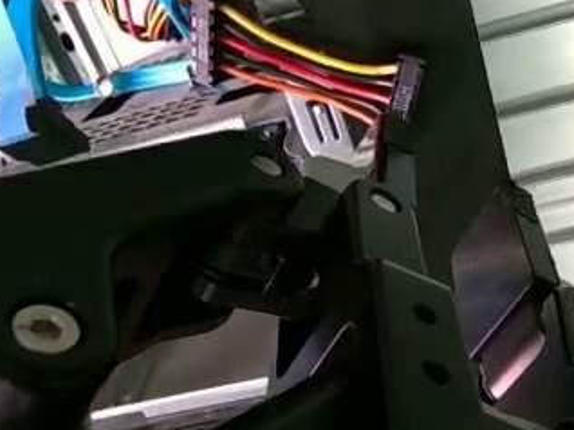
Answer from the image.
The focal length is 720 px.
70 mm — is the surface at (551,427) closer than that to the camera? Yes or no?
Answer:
No.
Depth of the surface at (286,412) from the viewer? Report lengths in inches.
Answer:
3.1 in.
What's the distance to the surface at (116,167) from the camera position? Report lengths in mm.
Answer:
98 mm.
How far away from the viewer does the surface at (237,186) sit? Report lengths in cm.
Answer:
10.7 cm.
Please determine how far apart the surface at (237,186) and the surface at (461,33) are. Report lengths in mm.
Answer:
80 mm.
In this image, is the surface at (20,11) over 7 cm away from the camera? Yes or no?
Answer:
Yes.
